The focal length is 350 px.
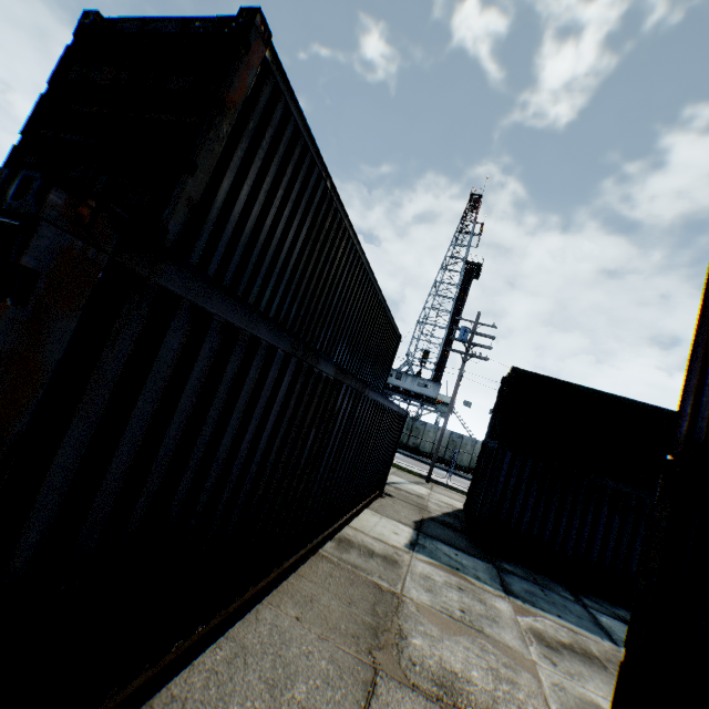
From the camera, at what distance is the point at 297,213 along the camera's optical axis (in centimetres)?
534

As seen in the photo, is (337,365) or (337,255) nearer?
(337,365)

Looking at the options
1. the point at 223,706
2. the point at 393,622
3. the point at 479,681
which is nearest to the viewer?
the point at 223,706

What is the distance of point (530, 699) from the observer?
4.22 m

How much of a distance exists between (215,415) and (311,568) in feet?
13.6

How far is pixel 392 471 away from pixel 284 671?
15.9m

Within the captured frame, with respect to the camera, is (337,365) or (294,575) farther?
(294,575)

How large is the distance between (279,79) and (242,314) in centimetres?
343

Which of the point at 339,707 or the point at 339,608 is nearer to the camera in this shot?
the point at 339,707

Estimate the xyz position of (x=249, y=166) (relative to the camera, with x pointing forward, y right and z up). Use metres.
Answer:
(4.16, -1.23, 2.20)

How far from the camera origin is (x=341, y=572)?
18.8ft

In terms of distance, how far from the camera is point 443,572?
23.8 ft

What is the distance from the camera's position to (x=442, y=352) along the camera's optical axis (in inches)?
1788

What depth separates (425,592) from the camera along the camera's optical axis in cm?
607

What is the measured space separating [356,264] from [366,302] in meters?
1.58

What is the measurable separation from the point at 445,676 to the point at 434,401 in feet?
122

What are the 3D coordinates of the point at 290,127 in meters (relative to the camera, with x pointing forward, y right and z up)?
(4.64, -0.83, 2.97)

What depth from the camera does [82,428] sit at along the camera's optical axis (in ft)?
5.39

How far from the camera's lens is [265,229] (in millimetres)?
4746

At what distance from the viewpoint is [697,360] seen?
12.9 feet

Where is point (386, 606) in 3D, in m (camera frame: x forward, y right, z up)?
(5.16, 0.46, -3.67)

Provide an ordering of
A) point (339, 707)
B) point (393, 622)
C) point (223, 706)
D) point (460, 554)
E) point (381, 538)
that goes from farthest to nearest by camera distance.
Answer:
point (460, 554), point (381, 538), point (393, 622), point (339, 707), point (223, 706)

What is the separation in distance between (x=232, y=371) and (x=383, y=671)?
3730 mm
